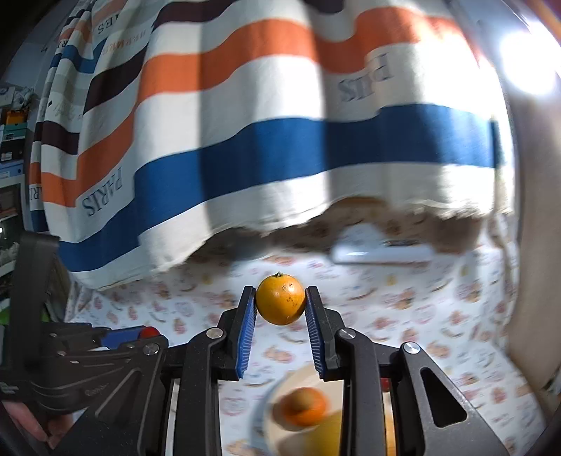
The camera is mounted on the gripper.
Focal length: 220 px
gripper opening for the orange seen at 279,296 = 26 millimeters
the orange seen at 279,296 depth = 106 millimeters
